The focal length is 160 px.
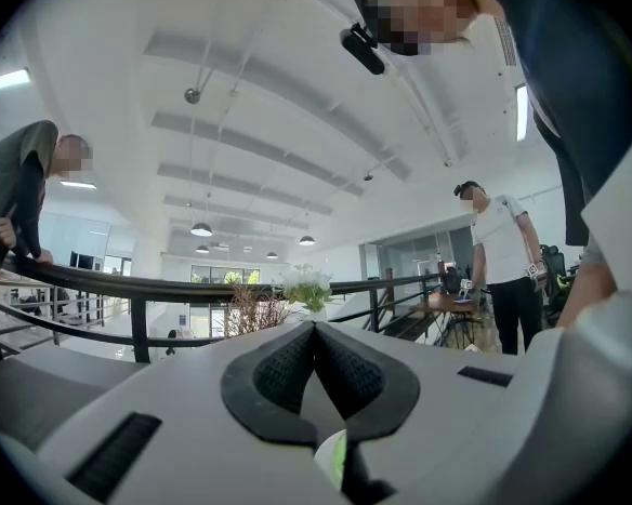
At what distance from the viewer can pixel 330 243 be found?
608.7 cm

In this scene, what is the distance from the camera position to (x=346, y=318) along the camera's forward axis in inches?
42.30

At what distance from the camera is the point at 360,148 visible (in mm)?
2800

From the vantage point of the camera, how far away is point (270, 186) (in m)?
4.450

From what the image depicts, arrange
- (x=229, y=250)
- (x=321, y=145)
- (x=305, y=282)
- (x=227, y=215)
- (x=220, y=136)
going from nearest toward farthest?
(x=305, y=282) < (x=220, y=136) < (x=321, y=145) < (x=227, y=215) < (x=229, y=250)

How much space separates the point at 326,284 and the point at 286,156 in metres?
3.678

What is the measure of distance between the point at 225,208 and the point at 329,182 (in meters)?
3.634

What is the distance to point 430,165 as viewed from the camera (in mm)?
3260

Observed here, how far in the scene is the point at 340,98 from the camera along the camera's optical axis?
1905 millimetres

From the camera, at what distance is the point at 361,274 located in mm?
5039

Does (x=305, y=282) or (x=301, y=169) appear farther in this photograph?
(x=301, y=169)

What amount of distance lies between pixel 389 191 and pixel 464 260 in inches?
124.36

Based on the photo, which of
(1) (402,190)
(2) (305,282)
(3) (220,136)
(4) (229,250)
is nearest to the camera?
(2) (305,282)

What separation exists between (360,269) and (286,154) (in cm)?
391.5

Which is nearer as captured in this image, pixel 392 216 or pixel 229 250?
pixel 392 216

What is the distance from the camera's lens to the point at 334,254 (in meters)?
5.898

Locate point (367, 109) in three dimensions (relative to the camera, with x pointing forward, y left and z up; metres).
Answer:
(2.068, -0.858, 2.336)

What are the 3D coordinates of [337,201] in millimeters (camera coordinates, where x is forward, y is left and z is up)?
(5374, -724, 1736)

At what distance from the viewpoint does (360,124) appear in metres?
2.397

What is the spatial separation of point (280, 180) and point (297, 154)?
1041mm

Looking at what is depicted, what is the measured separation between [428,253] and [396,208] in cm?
190.7

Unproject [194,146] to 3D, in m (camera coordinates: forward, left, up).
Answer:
(2.564, 2.584, 2.223)

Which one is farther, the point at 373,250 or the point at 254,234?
the point at 254,234
